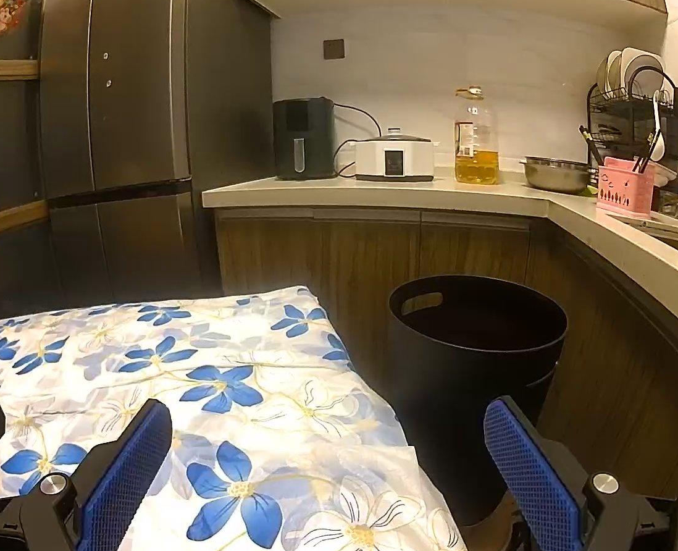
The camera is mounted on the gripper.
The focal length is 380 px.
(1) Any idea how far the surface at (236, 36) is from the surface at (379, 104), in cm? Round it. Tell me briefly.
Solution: About 62 cm, straight-line.
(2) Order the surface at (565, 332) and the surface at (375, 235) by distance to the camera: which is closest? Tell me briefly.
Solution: The surface at (565, 332) is in front.
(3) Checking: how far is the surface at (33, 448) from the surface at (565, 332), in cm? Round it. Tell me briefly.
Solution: About 58 cm.
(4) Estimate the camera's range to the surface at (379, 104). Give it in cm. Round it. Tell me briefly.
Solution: Roughly 142 cm from the viewpoint.
